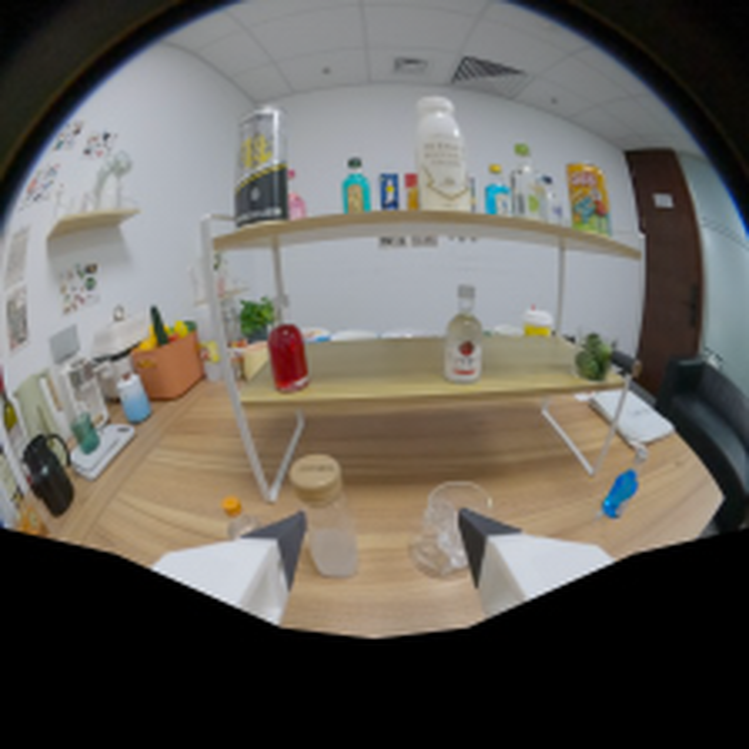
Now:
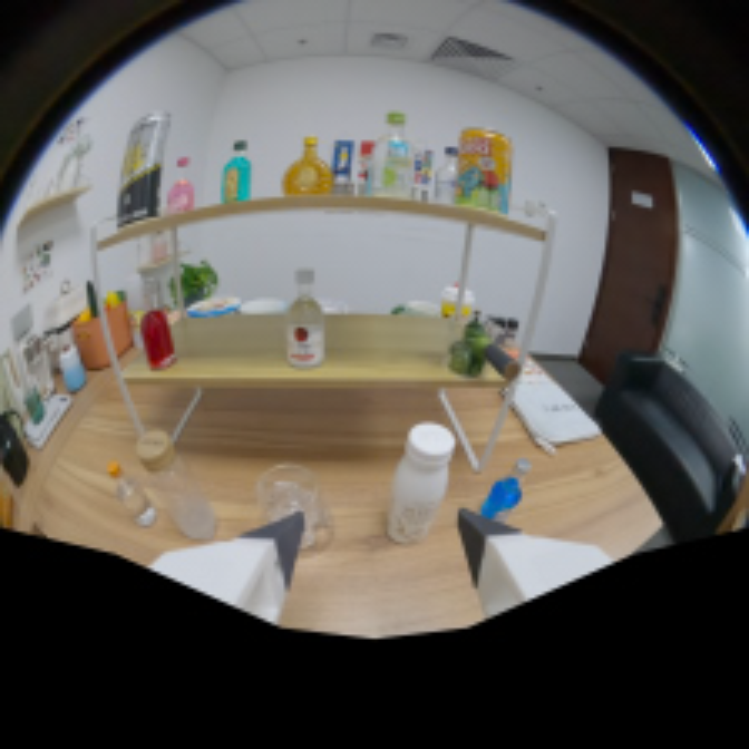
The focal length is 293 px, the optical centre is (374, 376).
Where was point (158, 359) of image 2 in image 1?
[290, 380]
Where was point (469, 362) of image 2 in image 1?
[597, 368]
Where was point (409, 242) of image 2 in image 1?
[464, 271]
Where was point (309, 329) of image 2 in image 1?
[474, 343]
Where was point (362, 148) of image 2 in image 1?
[406, 181]
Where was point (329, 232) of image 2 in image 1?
[386, 266]
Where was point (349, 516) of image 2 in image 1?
hidden
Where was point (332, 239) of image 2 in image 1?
[389, 273]
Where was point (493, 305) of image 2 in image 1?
hidden
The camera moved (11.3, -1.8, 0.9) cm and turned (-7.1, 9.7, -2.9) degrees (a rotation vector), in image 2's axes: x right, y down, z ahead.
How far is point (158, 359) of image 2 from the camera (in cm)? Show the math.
Same point in image 1: (290, 380)
Lens distortion: too large to triangulate
Depth by eye ≈ 26.8 cm
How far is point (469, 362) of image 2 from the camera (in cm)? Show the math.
Same point in image 1: (597, 368)
Lens distortion: too large to triangulate
Depth by eye ≈ 29.7 cm
